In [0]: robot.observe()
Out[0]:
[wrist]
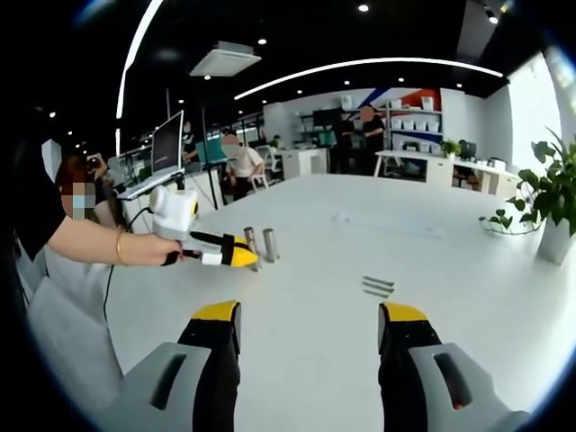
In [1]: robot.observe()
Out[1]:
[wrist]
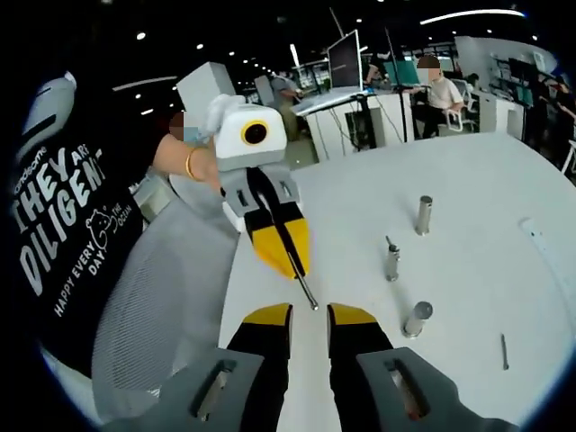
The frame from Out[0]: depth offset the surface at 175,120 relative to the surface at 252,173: -1.87 m.
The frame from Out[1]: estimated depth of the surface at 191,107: 3.44 m.
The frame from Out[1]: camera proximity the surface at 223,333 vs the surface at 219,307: The surface at 223,333.
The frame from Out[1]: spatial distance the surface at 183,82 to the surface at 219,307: 5.08 m.
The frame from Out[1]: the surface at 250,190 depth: 0.19 m.
